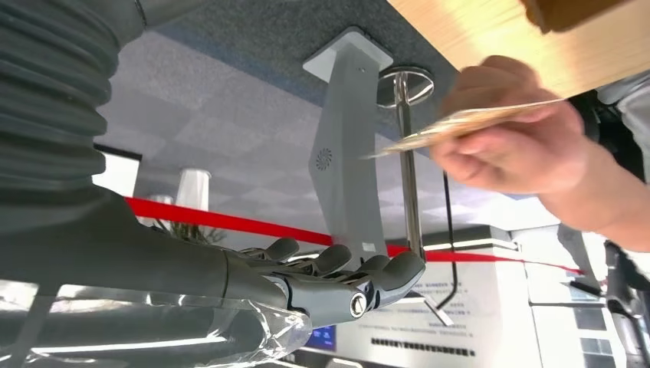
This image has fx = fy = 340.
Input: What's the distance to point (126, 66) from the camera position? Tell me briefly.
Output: The image puts point (126, 66) at a depth of 1.99 metres.
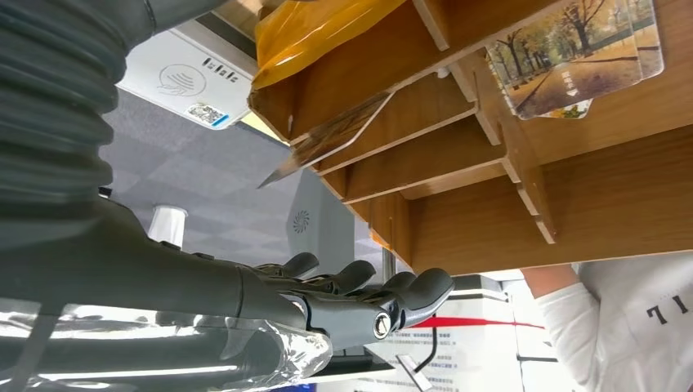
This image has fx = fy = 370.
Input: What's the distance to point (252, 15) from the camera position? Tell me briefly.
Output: The image puts point (252, 15) at a depth of 0.22 metres.
